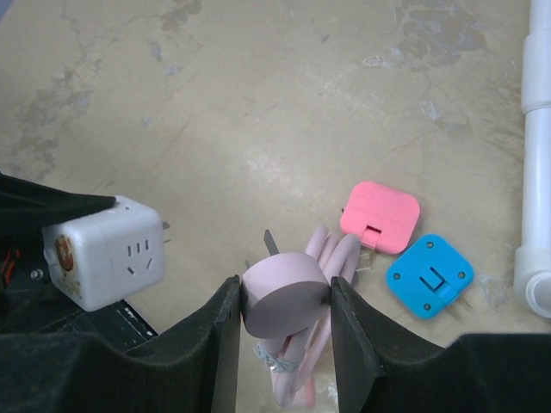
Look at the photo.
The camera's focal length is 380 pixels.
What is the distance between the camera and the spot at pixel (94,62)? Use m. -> 0.507 metres.
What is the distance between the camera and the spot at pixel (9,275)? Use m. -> 0.475 metres.
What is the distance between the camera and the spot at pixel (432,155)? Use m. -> 0.346 metres.
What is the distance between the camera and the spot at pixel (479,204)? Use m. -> 0.326 metres.
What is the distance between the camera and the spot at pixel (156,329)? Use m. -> 0.415 metres.
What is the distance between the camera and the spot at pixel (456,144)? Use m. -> 0.340 metres.
